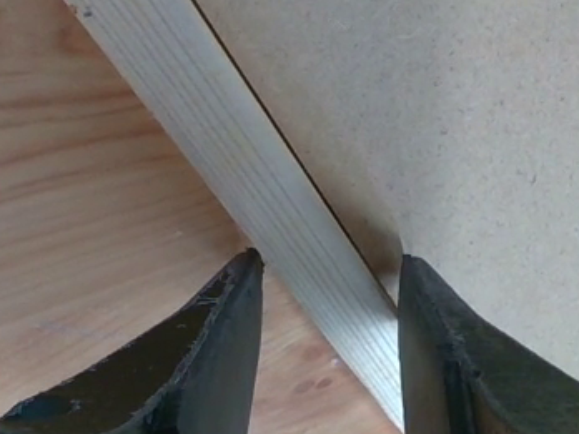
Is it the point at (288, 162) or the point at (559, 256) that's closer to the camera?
The point at (288, 162)

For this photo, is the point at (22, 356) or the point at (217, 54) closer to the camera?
The point at (217, 54)

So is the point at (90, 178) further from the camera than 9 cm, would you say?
Yes

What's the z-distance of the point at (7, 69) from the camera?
12.2 cm

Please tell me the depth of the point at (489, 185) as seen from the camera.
16.1 cm

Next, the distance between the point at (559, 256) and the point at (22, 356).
12.7 cm

